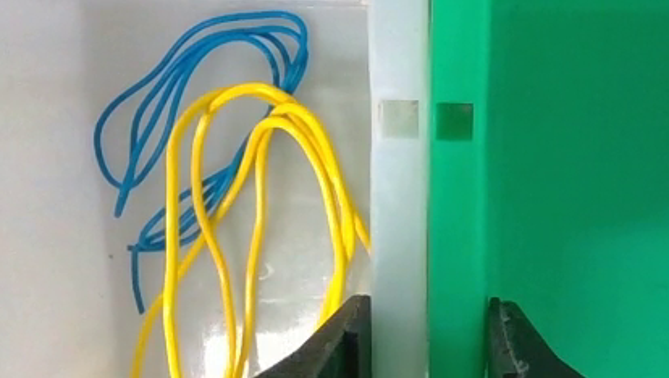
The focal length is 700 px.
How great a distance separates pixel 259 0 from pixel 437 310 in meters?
0.117

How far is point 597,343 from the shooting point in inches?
7.98

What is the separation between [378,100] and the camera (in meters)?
0.129

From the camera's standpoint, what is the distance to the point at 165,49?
0.220 metres

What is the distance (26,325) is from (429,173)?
0.411 feet

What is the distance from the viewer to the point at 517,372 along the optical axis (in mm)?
96

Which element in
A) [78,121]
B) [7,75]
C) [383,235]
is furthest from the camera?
[78,121]

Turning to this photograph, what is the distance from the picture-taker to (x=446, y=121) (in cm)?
12.4

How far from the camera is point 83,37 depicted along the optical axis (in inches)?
8.61

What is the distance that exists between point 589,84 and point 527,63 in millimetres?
18

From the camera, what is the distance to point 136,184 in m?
0.228

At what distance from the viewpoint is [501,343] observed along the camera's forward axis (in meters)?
0.115

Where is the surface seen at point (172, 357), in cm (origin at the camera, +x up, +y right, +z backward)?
(-5.4, -5.0, -23.3)

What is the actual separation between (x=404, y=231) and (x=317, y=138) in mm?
75

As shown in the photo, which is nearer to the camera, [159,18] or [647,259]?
[647,259]

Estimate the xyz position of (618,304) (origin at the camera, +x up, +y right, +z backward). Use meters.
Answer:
(-0.035, 0.085, -0.199)

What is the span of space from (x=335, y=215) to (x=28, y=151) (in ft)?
0.265

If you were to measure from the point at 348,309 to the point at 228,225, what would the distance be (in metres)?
0.094

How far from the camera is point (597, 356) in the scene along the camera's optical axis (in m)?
0.203

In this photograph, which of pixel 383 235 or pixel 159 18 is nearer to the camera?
pixel 383 235

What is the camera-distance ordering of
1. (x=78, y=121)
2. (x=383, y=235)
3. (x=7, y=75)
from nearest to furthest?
(x=383, y=235) < (x=7, y=75) < (x=78, y=121)

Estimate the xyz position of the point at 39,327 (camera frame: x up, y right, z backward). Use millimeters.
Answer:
(-37, -77, -202)
